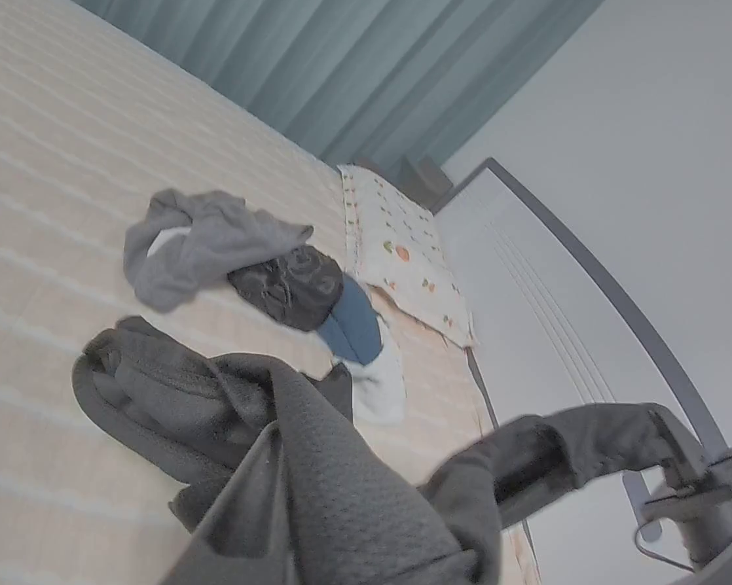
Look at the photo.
Compare point 287,235 with point 203,252: which one is closer to the camera?
(A) point 203,252
(B) point 287,235
=> (A) point 203,252
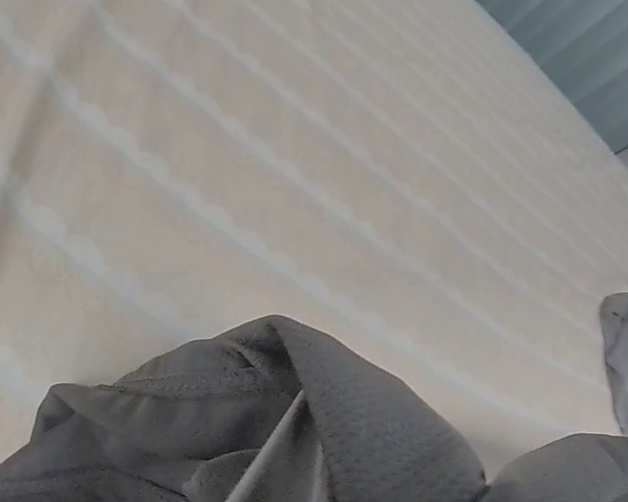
Compare point 125,115 with point 599,14: which one is closer to the camera?
(A) point 599,14
(B) point 125,115
=> (B) point 125,115
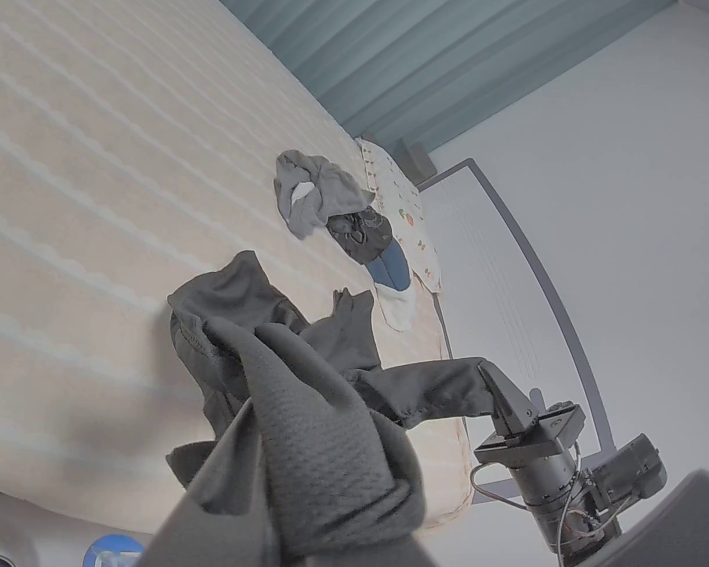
Compare point 70,479 with point 65,66: which one is closer to the camera?
(A) point 70,479
(B) point 65,66
=> (A) point 70,479
